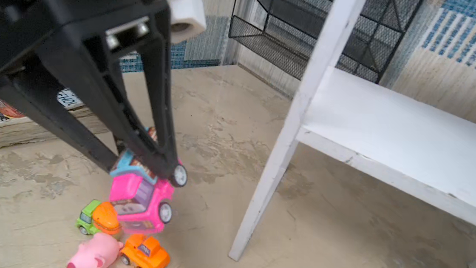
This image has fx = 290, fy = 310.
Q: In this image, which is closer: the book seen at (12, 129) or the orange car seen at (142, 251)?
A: The orange car.
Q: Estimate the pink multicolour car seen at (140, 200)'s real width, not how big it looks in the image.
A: 3.1 centimeters.
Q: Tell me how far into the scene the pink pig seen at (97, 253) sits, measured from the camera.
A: 25.3 centimeters.
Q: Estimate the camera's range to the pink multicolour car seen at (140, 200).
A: 14.3 centimeters.
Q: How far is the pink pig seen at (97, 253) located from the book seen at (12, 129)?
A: 21.1 centimeters.
